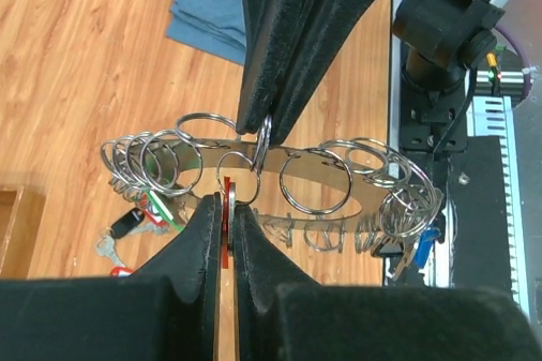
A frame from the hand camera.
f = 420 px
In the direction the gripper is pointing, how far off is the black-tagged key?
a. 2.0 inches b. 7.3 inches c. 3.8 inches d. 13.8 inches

b

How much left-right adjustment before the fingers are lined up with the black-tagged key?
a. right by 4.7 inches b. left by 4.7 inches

b

